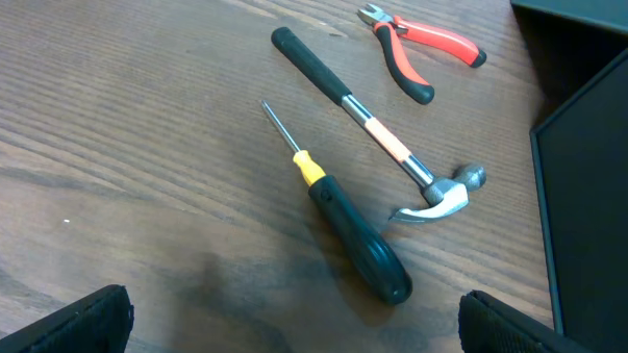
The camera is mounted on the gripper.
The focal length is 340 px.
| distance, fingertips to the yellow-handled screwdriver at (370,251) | 0.085m |
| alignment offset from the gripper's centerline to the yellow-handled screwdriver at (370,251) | 0.038m right / 0.032m down |
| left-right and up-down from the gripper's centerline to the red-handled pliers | 0.078m right / 0.069m up |
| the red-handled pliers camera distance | 0.274m |
